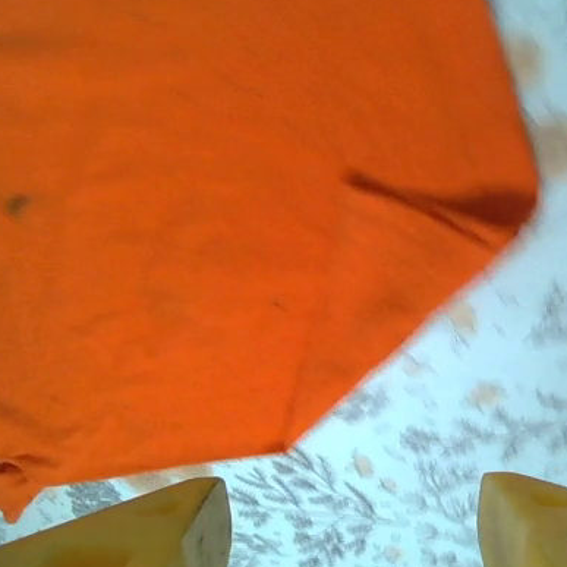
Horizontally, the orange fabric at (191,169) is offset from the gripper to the left.
